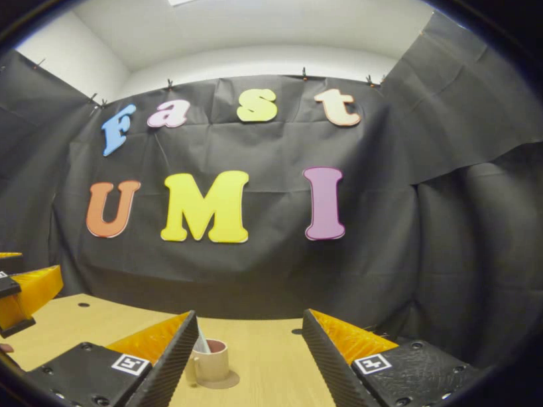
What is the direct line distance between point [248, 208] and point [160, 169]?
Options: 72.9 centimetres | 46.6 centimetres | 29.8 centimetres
46.6 centimetres
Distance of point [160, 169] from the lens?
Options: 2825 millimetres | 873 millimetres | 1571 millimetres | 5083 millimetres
873 millimetres
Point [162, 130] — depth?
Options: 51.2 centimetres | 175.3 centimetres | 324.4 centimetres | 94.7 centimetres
94.7 centimetres
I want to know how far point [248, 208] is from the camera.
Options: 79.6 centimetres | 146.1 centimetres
79.6 centimetres
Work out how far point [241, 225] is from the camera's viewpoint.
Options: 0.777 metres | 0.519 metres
0.777 metres
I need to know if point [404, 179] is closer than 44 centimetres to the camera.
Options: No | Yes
No
